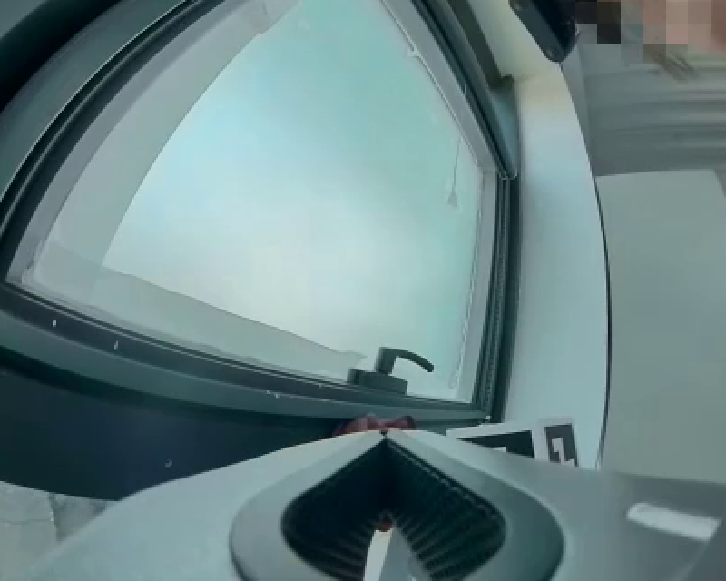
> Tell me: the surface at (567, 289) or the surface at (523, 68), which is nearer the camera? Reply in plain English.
The surface at (567, 289) is closer to the camera.
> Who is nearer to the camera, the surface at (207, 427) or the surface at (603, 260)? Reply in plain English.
I'd say the surface at (207, 427).
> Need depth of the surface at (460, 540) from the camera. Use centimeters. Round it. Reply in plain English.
Somewhere near 6 cm.
